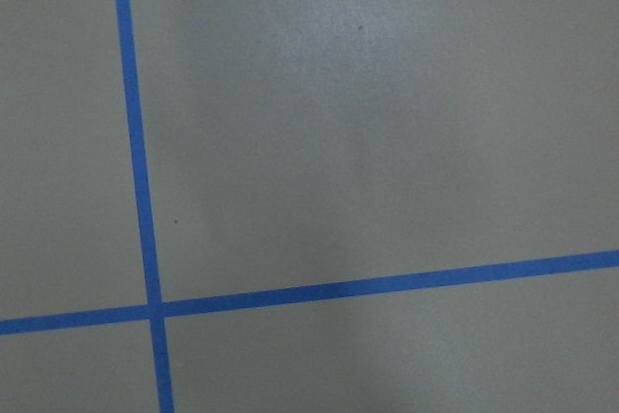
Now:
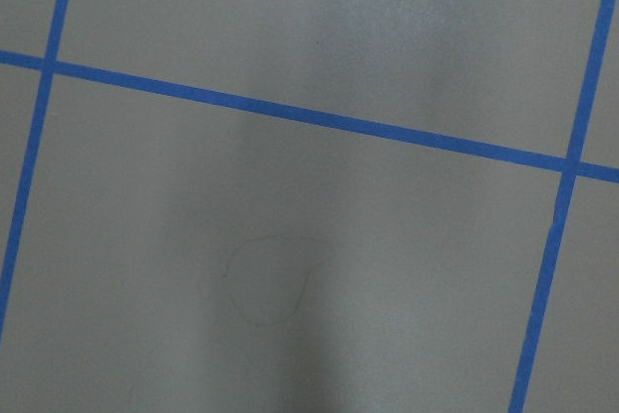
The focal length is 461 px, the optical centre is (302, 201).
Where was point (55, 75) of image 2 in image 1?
[165, 319]
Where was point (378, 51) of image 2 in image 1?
[529, 176]
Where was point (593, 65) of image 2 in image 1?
out of view
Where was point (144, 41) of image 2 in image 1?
[256, 250]
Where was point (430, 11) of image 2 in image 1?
[572, 112]
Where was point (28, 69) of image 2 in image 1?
[133, 322]
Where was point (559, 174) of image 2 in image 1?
out of view
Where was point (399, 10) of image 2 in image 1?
[536, 123]
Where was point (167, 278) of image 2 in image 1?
out of view
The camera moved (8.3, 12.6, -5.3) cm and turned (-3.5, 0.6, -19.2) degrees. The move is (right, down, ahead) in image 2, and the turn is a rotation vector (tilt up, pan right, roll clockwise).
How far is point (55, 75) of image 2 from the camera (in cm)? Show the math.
Match in image 1: (165, 319)
Lens distortion: small
With the camera's turn undone = (165, 319) rotated by (3.5, -0.6, 19.2) degrees = (135, 239)
Shift in y = 239 - 75 = 164 px
Pixels from centre = 239 - 201 = 38 px
Depth = (focal length * move down - pixels from centre * move ahead) / shift = (461 * 12.6 - 38 * (-5.3)) / 164 = (5808.6 - (-201.4)) / 164 = 6010 / 164 = 36.6 cm
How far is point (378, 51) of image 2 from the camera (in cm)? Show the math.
Match in image 1: (529, 176)
Lens distortion: small
With the camera's turn undone = (529, 176) rotated by (3.5, -0.6, 19.2) degrees = (523, 223)
Shift in y = 223 - 51 = 172 px
Pixels from centre = 223 - 201 = 22 px
Depth = (focal length * move down - pixels from centre * move ahead) / shift = (461 * 12.6 - 22 * (-5.3)) / 172 = (5808.6 - (-116.6)) / 172 = 5925.2 / 172 = 34.4 cm
